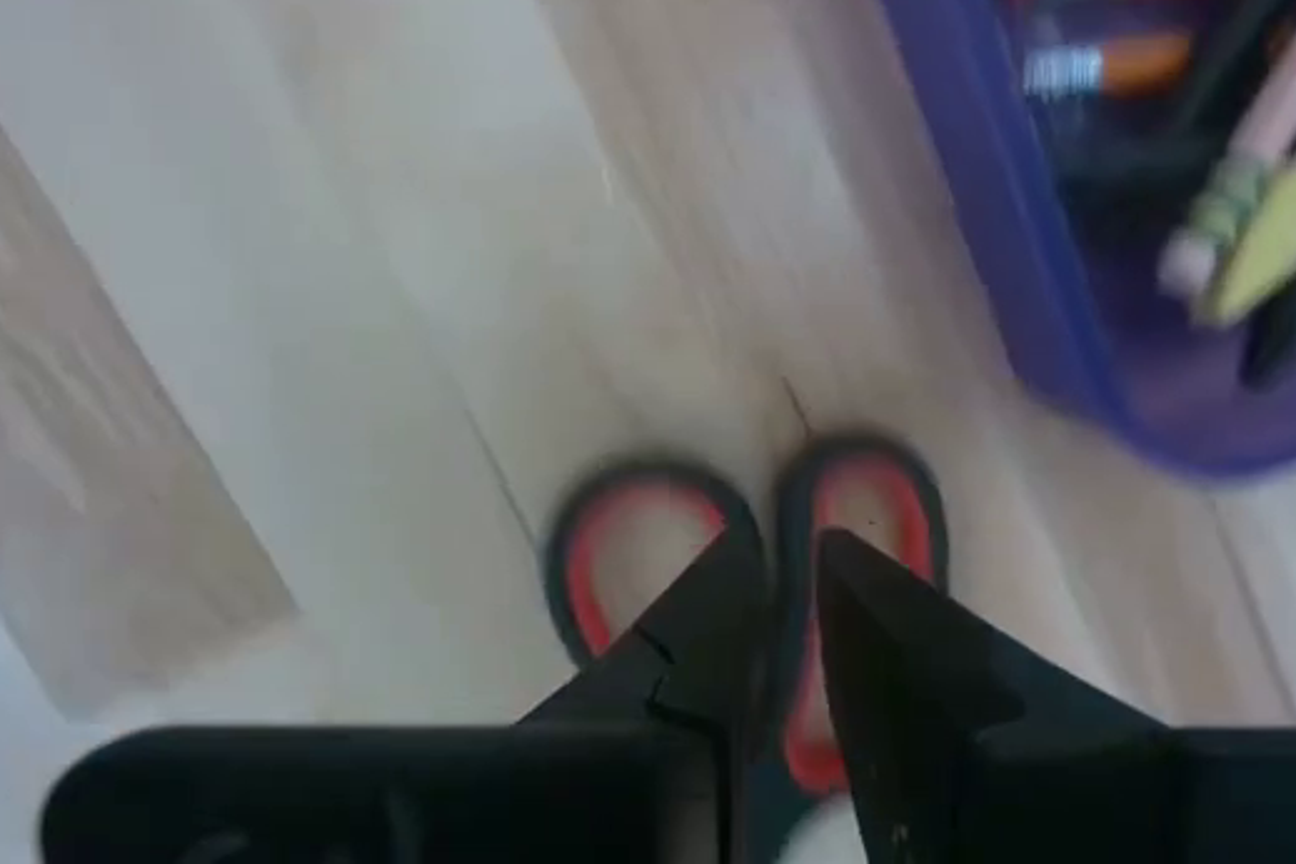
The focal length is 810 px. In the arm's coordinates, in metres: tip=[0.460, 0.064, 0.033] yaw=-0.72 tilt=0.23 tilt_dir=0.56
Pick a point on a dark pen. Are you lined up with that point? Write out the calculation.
Dark pen: pixel (1294, 318)
Where the gripper would land: (758, 489)
Offset right in the image ≈ 0.078 m
Offset up in the image ≈ 0.032 m
Image right, in the arm's axes = (cos(yaw), sin(yaw)) = (cos(-0.72), sin(-0.72)) = (0.752, -0.659)
Image up, in the arm's axes = (-sin(yaw), cos(yaw)) = (0.659, 0.752)
Move = offset right * image right + offset up * image up = 0.078 * (0.752, -0.659) + 0.032 * (0.659, 0.752) = (0.080, -0.027) m
New position = tip + move = (0.460, 0.064) + (0.080, -0.027) = (0.540, 0.037) m
Distance to move = sqrt(0.080^2 + (-0.027)^2) = 0.084 m
Lined up (within 0.02 m)? 0.084 >= 0.02, so no
